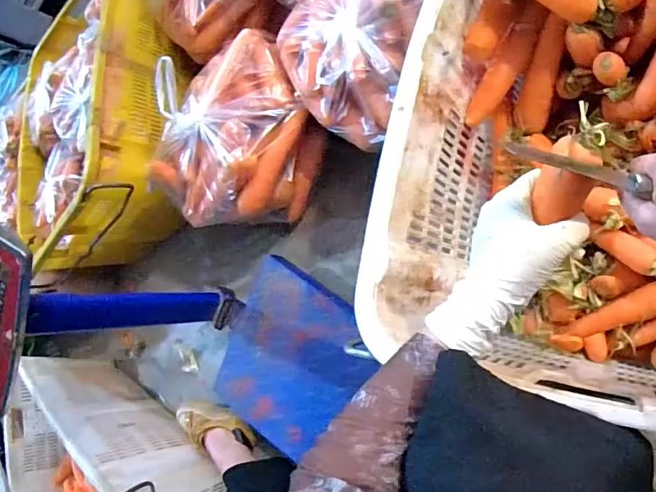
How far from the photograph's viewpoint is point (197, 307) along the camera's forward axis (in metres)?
0.95

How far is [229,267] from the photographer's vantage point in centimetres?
107.1

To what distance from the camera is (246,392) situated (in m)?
0.90

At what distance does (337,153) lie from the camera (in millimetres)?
926

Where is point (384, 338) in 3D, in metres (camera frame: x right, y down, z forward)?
(0.054, 0.089, 0.483)

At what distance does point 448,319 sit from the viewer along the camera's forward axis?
369 mm

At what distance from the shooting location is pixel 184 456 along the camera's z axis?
35.99 inches

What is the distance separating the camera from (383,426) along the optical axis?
1.154 ft

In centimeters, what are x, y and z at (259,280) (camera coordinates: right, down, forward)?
(-12.3, 5.8, 89.5)

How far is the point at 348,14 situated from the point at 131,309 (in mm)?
684

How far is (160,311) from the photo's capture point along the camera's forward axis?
3.185ft

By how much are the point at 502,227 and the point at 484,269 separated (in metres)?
0.04

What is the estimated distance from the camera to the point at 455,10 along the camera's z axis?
0.52m

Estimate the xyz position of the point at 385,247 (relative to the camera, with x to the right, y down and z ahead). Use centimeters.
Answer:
(5.6, 0.1, 49.2)
